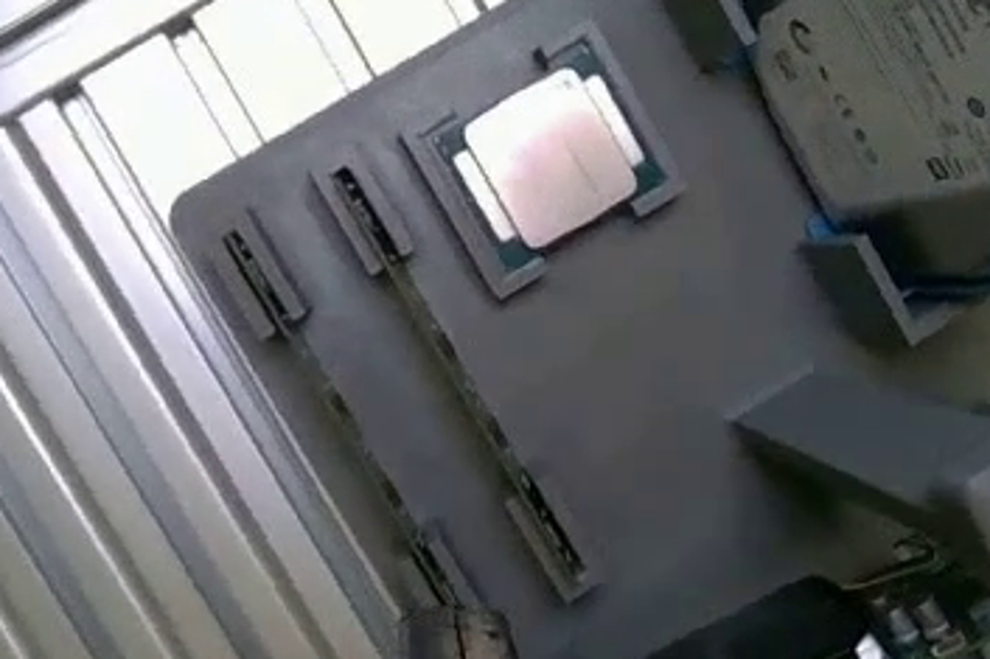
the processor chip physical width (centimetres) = 4.9
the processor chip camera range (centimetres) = 31.6
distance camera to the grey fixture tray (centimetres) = 33.4
